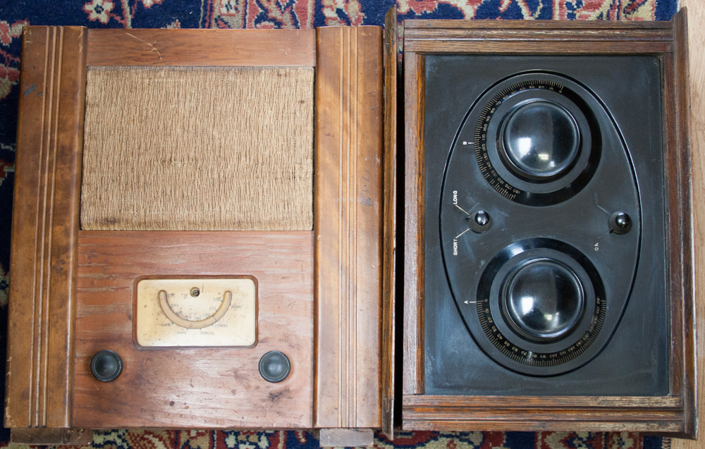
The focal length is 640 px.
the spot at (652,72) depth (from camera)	0.551 m
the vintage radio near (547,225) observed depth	0.541 m
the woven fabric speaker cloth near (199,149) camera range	0.560 m
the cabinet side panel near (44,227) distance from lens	0.559 m
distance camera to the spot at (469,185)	0.542 m
